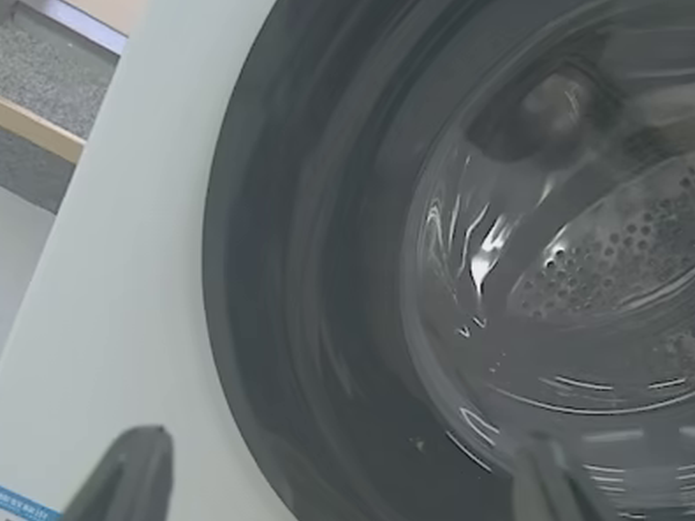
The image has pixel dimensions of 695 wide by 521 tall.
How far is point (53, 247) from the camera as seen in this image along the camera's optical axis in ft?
1.543

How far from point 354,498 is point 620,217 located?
215 millimetres

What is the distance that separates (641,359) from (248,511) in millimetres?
256

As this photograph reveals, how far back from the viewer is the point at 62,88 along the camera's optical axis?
3.941 feet

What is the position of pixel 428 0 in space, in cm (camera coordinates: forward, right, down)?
(38.5, 3.4, -11.0)

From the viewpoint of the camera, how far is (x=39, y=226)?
44.83 inches

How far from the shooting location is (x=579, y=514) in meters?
0.087

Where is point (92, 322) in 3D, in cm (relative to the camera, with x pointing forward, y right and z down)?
(48.7, -14.4, 3.6)

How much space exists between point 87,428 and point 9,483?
2.90 inches

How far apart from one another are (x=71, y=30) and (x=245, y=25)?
34.03 inches

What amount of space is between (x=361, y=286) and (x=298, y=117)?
0.101 m

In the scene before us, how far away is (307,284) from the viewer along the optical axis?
17.72 inches

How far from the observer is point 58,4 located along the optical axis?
1.209 meters

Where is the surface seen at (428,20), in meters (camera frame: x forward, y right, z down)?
(0.392, 0.034, -0.103)

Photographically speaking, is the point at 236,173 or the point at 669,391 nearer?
the point at 236,173

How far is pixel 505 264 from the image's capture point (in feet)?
1.600

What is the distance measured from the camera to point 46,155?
1180 mm

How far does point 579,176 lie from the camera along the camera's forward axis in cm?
46.3

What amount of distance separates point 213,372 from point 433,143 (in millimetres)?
177
